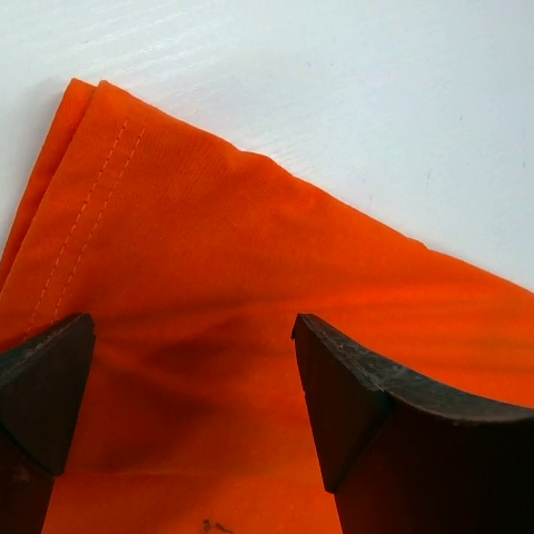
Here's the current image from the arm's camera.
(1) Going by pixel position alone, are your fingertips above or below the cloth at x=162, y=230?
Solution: below
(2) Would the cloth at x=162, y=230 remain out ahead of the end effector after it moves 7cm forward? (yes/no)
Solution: no
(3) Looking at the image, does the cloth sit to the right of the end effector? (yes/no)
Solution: no
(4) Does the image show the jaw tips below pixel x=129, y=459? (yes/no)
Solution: no
